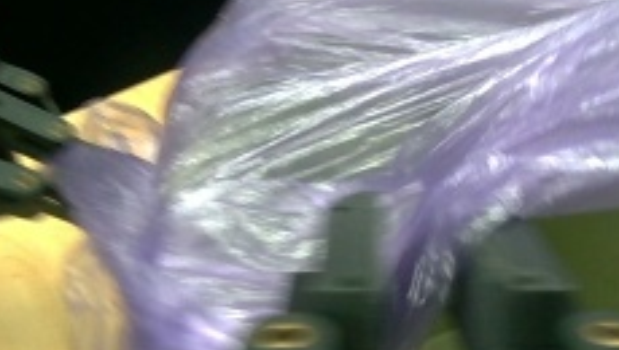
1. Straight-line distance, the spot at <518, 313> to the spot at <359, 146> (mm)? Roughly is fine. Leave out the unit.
73
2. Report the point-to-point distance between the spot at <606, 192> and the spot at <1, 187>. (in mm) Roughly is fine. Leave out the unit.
185
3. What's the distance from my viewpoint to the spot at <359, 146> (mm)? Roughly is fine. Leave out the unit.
139
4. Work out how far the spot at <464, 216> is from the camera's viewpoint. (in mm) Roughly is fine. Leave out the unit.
93
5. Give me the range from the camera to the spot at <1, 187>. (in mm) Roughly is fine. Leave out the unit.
202
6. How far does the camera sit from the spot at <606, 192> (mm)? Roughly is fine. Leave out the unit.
95
